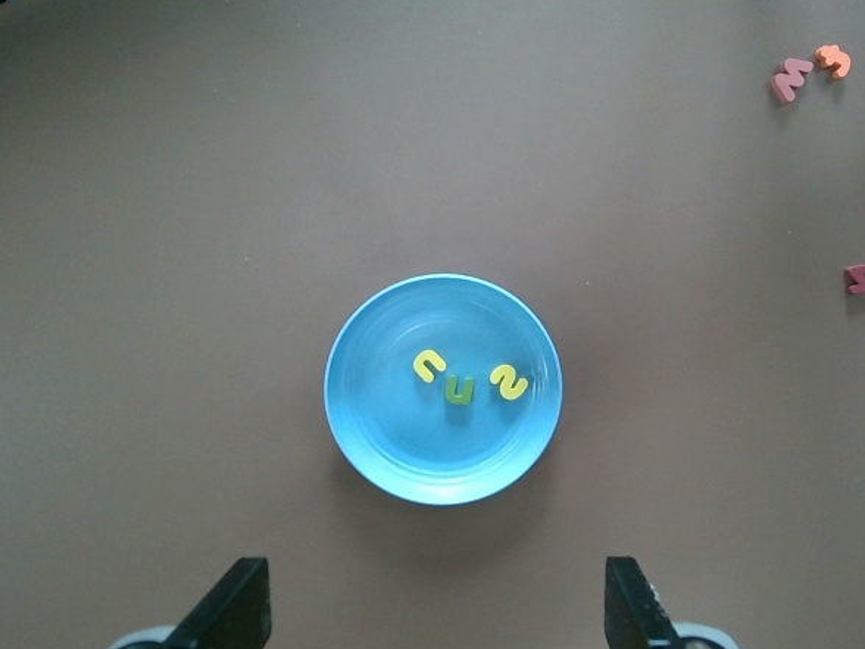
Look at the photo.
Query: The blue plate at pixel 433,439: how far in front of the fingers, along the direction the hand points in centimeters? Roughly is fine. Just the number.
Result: 33
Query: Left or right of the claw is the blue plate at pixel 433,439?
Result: left
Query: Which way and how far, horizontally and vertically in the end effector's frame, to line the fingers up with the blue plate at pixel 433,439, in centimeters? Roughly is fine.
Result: 3 left / 4 down
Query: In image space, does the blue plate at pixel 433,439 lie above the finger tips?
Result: yes
